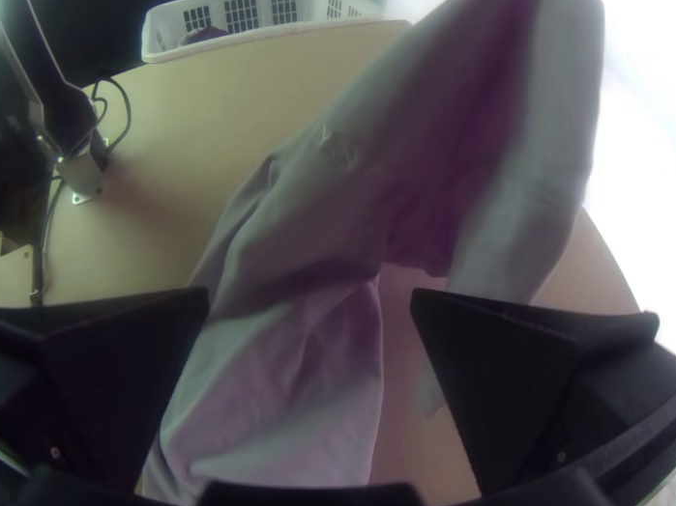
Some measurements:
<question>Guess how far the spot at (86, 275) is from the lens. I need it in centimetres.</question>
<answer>30.5 centimetres</answer>
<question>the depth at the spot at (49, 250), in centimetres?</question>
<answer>31.0 centimetres</answer>
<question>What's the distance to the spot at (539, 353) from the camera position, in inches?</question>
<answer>2.0 inches</answer>
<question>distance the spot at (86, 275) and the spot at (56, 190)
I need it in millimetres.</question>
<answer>167 millimetres</answer>
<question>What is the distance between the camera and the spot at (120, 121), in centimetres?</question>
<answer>41.7 centimetres</answer>
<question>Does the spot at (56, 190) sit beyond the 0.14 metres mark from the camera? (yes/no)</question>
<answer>Yes</answer>
